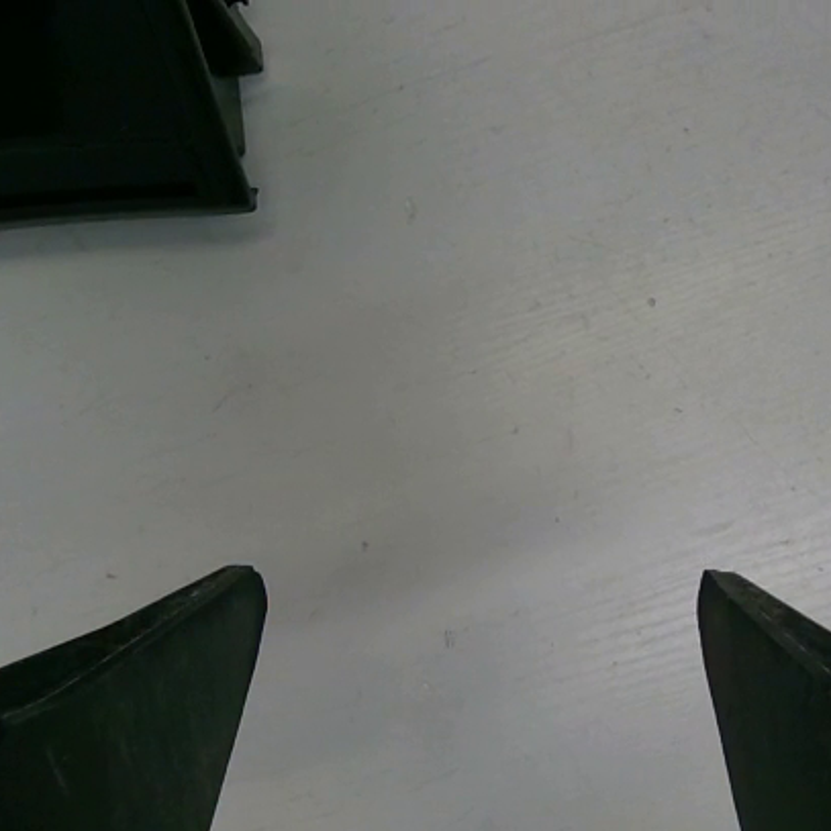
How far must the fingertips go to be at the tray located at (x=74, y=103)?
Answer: The fingertips are 25 centimeters from the tray located at (x=74, y=103).
